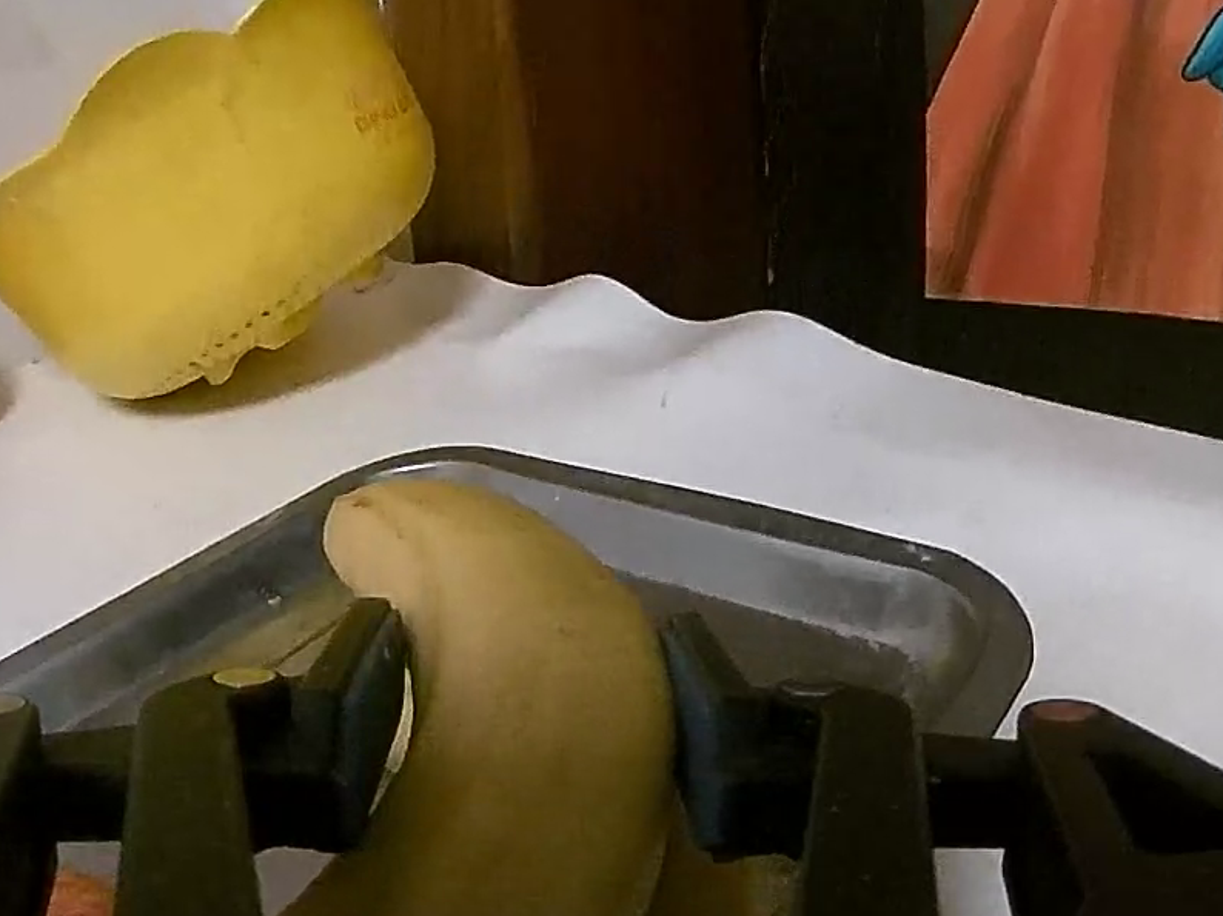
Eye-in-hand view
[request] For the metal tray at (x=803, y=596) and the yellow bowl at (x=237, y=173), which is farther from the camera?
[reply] yellow bowl
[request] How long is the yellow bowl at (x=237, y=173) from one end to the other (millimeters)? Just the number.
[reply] 167
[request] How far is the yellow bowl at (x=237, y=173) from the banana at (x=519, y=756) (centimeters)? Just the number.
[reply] 28.3
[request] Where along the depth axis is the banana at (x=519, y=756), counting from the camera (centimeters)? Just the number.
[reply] 11.4
